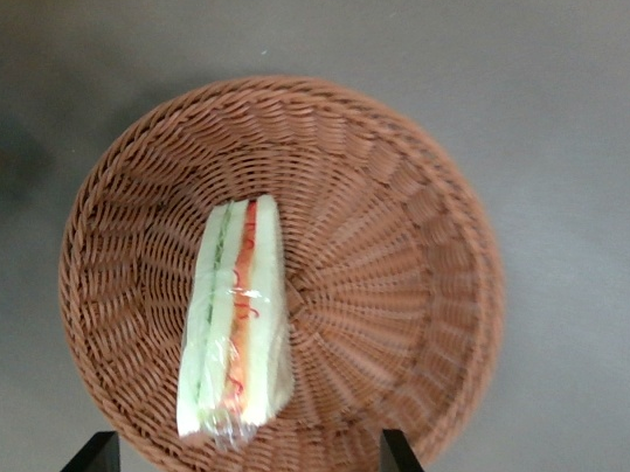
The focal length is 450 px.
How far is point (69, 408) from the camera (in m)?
0.387
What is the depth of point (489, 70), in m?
0.307
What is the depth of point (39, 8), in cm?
33.0
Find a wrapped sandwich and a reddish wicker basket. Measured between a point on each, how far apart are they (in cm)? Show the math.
Wrapped sandwich: pixel (235, 320), depth ≈ 26.1 cm
Reddish wicker basket: pixel (402, 202), depth ≈ 31.8 cm
Offset across the image ≈ 13.1 cm
Depth offset = 31.8 − 26.1 = 5.7 cm
Straight-line distance = √(offset across the image² + depth offset²) = √(13.1² + 5.7²) = 14.3 cm
